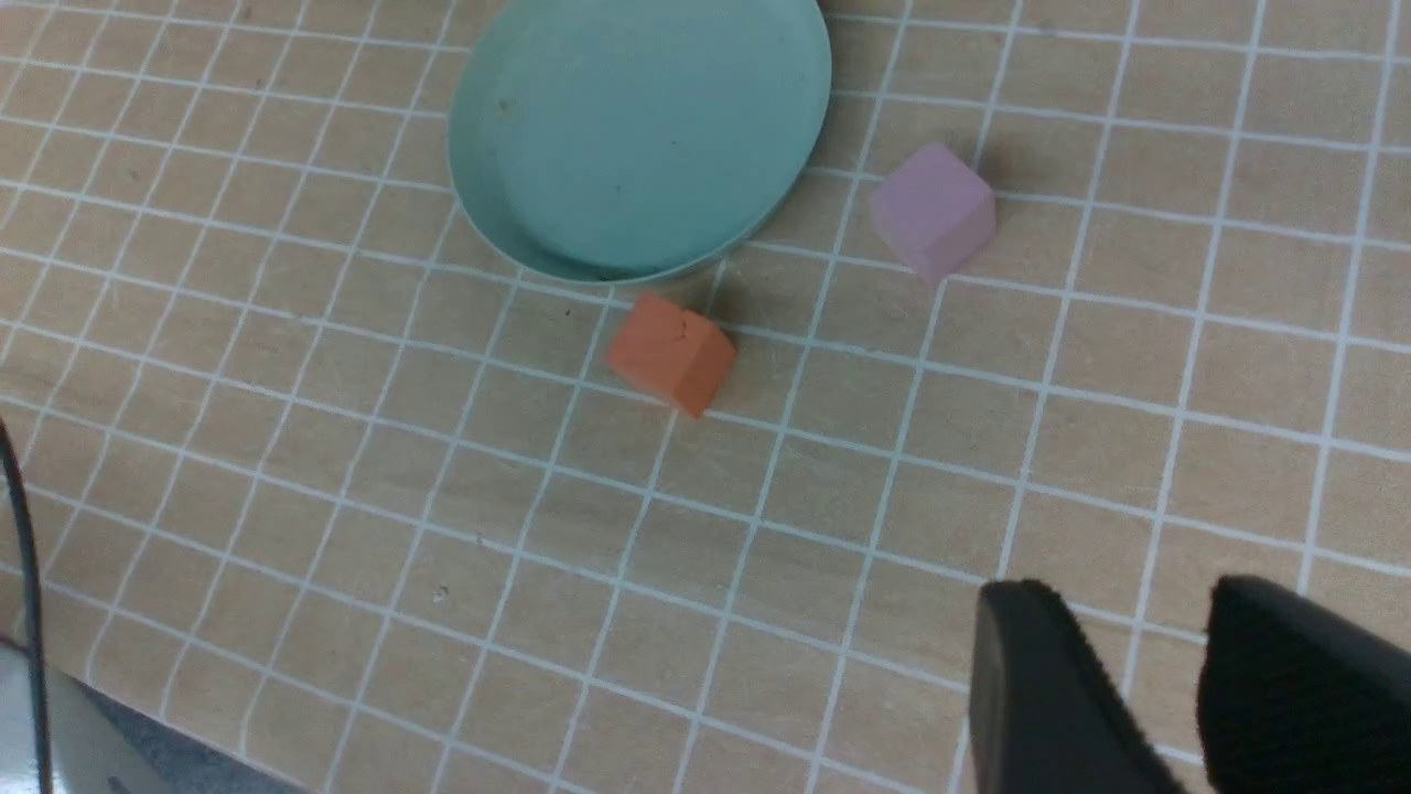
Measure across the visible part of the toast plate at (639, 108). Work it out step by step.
True size ≈ 17.8 cm
Edges: (448, 141), (815, 141)
Size in the image = 815 - 448 = 367 px
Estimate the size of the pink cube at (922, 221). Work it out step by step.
True size ≈ 4.2 cm
Edges: (891, 249), (975, 175)
Size in the image = sqrt((975 - 891)^2 + (249 - 175)^2) = 112 px
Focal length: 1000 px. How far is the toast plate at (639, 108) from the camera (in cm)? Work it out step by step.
Depth = focal length * true size / size in the image = 1000 * 17.8 / 367 = 48.5 cm
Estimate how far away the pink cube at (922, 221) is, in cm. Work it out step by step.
Depth = focal length * true size / size in the image = 1000 * 4.2 / 112 = 37.5 cm
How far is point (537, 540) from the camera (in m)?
0.425
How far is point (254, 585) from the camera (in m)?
0.457
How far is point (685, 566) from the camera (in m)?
0.403
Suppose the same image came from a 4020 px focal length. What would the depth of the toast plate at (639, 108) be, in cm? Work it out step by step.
Depth = focal length * true size / size in the image = 4020 * 17.8 / 367 = 195.0 cm
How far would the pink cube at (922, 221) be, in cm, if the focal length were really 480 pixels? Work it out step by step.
Depth = focal length * true size / size in the image = 480 * 4.2 / 112 = 18.0 cm
